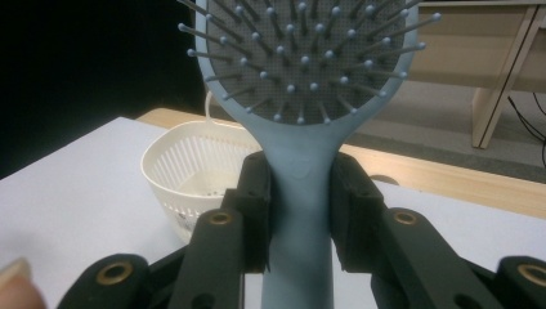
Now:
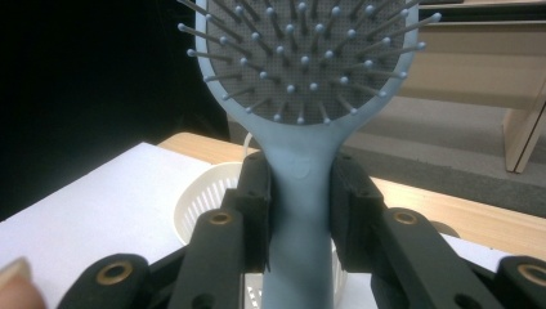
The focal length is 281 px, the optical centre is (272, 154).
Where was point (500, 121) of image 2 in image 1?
[469, 101]
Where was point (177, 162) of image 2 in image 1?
[152, 133]
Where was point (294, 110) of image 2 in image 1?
moved
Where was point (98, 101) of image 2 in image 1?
[74, 80]
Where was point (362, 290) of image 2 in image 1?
hidden
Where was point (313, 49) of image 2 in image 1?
moved
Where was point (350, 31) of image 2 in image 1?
moved
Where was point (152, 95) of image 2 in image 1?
[130, 76]
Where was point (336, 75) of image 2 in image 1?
moved
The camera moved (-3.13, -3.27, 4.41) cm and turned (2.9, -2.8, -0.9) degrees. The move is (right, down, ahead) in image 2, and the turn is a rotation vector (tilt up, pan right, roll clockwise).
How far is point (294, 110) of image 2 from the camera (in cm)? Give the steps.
In image 1: it moved, so can't triangulate
Depth by eye ≈ 8.7 cm
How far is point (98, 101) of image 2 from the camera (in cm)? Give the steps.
In image 1: (74, 80)
Lens distortion: small
Corrected for the turn = (74, 80) rotated by (-2.9, 2.8, 0.9) degrees = (97, 94)
Shift in y = 94 - 101 = -7 px, too small to triangulate
Depth by eye ≈ 90.6 cm
